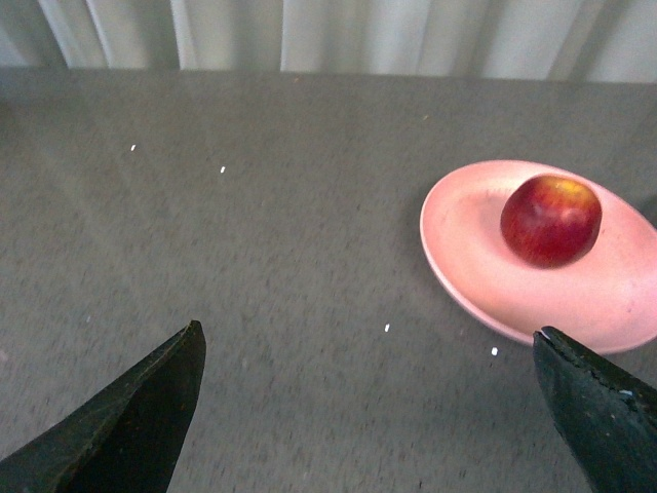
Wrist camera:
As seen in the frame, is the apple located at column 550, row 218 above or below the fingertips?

Above

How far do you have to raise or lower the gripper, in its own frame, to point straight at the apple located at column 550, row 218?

Down: 0.075 metres

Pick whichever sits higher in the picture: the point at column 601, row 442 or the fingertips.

The fingertips

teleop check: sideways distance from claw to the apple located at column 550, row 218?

Right: 0.176 metres

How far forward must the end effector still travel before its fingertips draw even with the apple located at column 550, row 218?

0.229 metres

